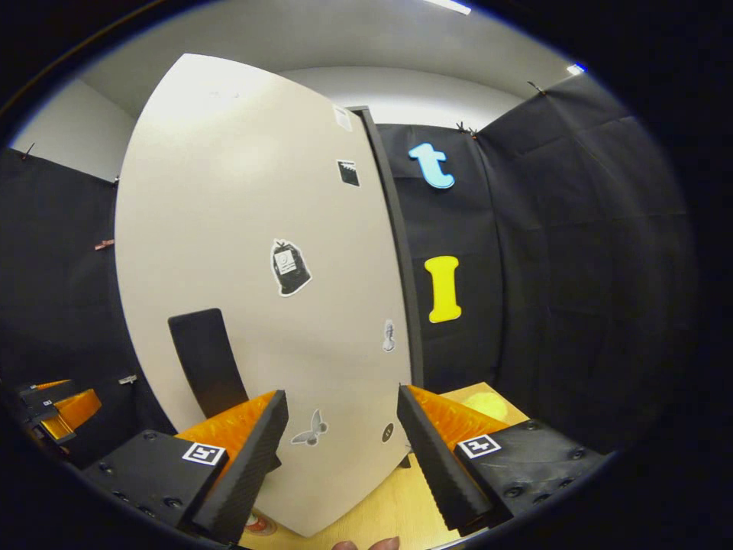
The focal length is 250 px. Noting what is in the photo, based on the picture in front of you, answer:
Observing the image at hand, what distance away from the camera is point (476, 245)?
1011mm

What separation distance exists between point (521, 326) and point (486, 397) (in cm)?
46.6

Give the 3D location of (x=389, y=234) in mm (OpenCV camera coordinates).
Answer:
(35, -69, 371)

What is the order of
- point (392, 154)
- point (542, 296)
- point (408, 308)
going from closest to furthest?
point (408, 308), point (542, 296), point (392, 154)

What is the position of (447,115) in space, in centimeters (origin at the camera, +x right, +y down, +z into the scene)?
(50.1, -102.2, 107.2)

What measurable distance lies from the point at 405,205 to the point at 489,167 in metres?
0.534

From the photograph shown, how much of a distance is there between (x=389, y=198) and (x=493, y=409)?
2.242 feet

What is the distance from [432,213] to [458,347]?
2.204 feet

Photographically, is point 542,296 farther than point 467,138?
No

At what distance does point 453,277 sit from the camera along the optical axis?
1001 mm

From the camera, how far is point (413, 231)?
3.196 feet

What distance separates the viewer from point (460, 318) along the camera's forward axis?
1.008m

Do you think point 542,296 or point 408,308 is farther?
point 542,296

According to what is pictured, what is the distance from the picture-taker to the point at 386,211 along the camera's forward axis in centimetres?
37.5

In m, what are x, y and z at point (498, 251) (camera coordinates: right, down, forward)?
(0.617, -0.123, 1.023)

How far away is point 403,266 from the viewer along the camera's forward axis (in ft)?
1.229

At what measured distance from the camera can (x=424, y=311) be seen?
3.248 ft

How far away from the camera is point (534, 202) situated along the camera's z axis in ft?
2.559

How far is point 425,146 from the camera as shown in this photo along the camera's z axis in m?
0.991

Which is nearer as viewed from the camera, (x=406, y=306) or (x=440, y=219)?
(x=406, y=306)

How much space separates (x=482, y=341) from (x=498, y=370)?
0.222m

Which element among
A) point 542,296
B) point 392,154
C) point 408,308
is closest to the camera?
point 408,308

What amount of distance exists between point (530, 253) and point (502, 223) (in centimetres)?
22.4
